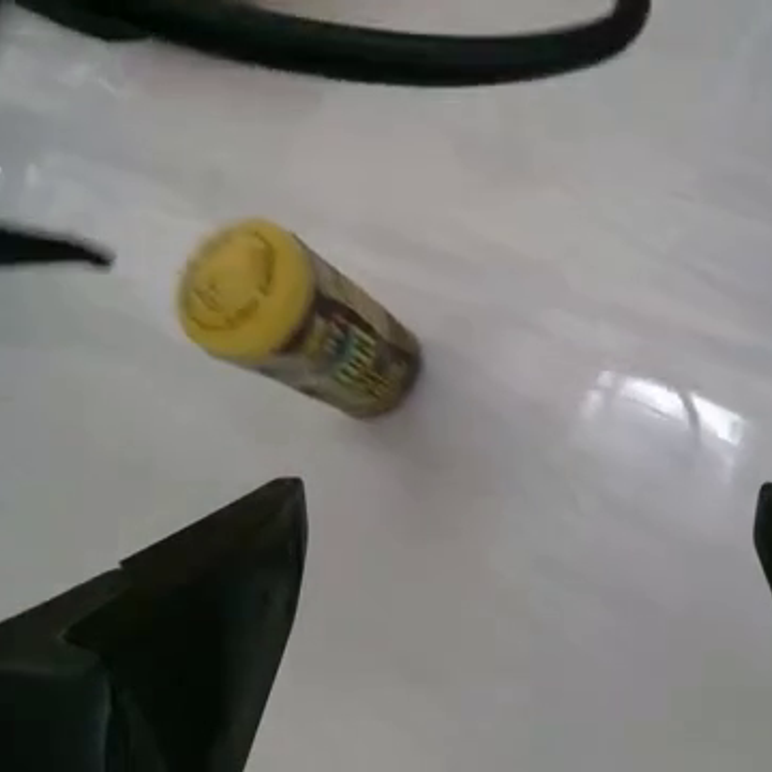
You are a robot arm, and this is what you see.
Of two statements, 'the yellow lid is left of the centre' and 'the yellow lid is right of the centre', which is false, the first or the second?
Answer: the second
If this image were projected onto a see-through screen, is the yellow lid on the right or left for viewers on the projector's side?
Answer: left
To separate the yellow-lidded jar from the gripper, is it good advice to move the yellow-lidded jar toward the camera image's right?
Answer: no
